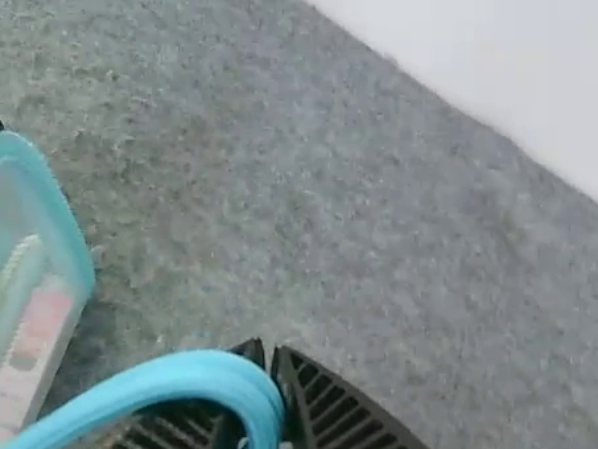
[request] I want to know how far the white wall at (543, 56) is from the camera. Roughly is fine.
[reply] 0.46 m.
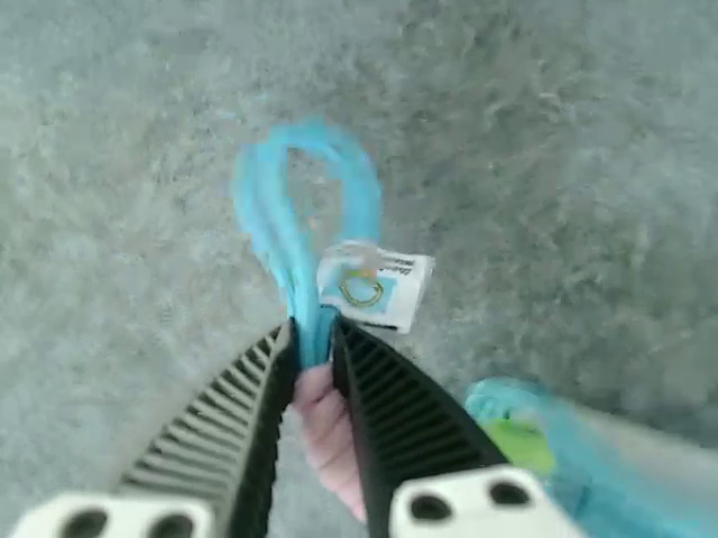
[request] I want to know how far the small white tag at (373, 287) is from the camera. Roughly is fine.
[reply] 0.14 m.
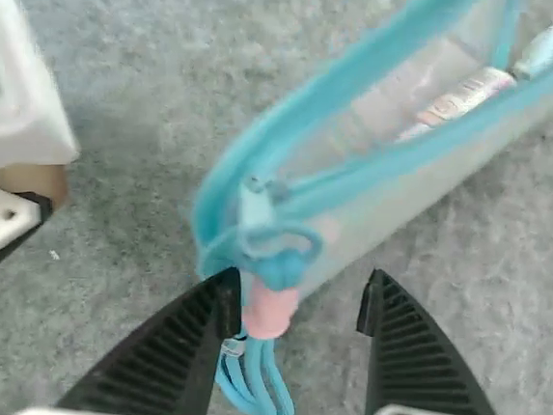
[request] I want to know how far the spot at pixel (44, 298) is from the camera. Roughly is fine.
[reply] 0.20 m.
